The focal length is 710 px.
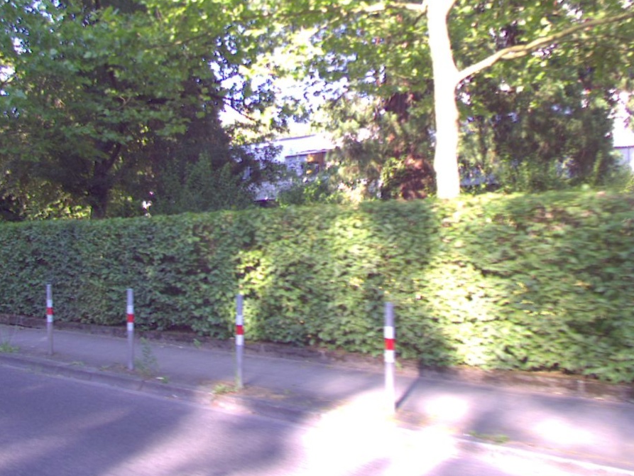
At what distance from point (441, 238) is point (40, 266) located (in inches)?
350

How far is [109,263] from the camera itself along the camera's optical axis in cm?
1203

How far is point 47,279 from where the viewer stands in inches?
483

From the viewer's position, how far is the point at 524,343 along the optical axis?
713 cm

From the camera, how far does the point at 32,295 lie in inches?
496

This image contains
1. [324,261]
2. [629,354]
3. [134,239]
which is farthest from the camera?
[134,239]

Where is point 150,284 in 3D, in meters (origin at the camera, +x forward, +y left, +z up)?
(10.47, 2.51, -0.68)

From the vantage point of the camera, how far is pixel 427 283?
776 centimetres

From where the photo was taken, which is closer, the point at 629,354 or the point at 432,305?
the point at 629,354

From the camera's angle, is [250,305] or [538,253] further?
[250,305]

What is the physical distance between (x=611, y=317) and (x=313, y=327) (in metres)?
3.33

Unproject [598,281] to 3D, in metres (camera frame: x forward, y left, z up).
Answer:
(6.79, -2.59, -0.39)

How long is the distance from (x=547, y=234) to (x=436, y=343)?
159 centimetres

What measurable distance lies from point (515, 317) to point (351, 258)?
2.05 m

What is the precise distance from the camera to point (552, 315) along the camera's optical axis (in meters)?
7.75

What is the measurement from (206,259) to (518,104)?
12.7 m

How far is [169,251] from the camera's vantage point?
407 inches

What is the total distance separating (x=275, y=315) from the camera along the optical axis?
942 centimetres

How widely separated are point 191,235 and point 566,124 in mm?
14370

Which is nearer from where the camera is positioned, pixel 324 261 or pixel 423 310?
pixel 423 310

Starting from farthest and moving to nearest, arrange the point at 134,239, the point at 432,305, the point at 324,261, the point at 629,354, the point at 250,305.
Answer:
1. the point at 134,239
2. the point at 250,305
3. the point at 324,261
4. the point at 432,305
5. the point at 629,354

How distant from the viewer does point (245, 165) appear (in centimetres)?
2438

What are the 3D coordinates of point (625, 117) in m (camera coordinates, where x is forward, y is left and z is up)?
(25.04, -10.44, 4.00)
